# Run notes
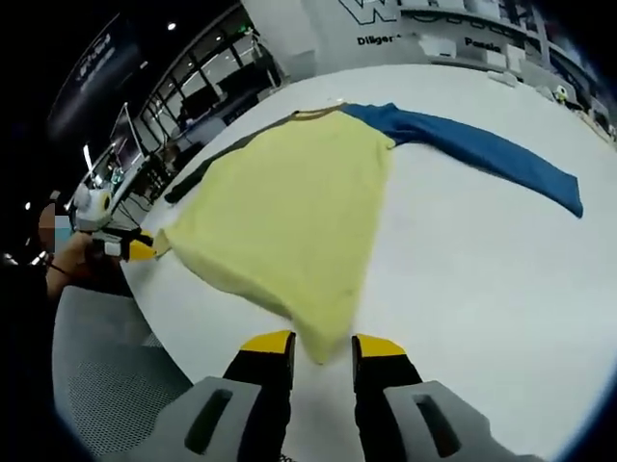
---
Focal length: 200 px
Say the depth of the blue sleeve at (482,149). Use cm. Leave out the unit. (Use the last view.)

17.0

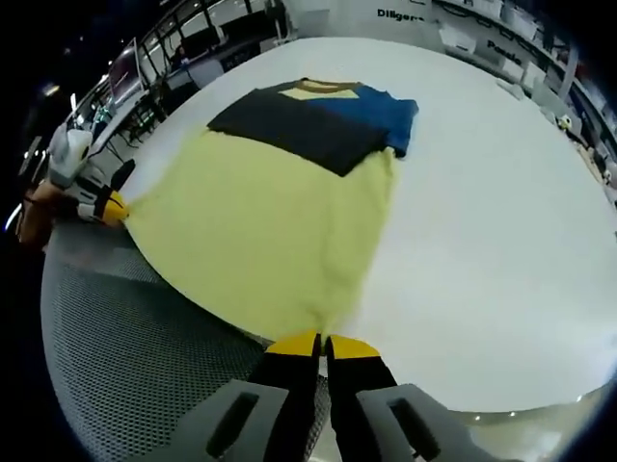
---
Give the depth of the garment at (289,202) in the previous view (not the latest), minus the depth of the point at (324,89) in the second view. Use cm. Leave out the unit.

-8.0

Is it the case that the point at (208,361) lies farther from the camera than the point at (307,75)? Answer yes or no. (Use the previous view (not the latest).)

no

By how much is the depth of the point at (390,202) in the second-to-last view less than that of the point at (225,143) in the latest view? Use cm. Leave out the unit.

9.2

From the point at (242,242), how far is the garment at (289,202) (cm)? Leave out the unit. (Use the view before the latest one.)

6.8

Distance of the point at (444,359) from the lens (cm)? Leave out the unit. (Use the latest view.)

12.3

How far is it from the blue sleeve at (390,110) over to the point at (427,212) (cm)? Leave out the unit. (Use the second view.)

18.3

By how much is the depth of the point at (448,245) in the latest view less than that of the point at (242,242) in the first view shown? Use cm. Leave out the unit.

4.5

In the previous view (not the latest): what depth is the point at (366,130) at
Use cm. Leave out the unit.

26.3

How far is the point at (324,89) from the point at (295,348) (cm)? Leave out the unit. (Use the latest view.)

39.3

